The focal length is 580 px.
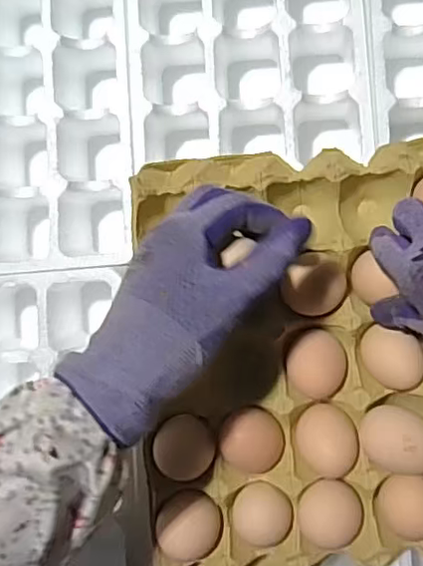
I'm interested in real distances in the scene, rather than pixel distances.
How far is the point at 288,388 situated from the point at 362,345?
0.06 m

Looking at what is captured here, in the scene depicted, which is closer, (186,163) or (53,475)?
(53,475)

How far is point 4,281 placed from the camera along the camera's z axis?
46.4 centimetres

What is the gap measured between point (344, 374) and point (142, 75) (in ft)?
0.89

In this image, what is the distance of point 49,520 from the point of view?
0.29 m

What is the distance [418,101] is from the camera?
1.375ft

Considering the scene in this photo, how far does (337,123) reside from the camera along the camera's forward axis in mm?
474

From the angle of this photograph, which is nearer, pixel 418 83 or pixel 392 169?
pixel 392 169

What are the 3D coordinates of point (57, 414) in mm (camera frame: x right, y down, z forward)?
(-70, 58, 286)

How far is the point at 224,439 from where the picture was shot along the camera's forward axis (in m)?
0.40

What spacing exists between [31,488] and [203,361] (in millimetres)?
92

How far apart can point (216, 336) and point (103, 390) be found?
5.8 cm

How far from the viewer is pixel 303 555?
403 millimetres

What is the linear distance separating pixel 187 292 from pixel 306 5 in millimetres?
320

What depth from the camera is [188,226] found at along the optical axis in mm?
304

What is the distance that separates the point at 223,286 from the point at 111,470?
9.9cm

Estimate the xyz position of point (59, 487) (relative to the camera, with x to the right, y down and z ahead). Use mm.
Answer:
(-67, 89, 285)

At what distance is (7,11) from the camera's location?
1.598 feet

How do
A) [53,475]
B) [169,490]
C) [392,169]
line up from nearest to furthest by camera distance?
[53,475]
[392,169]
[169,490]

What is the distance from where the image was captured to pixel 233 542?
1.365ft

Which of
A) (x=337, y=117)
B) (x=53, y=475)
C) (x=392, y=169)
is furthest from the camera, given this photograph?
(x=337, y=117)

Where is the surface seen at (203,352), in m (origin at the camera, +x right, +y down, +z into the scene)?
(-0.003, 0.032, 0.295)
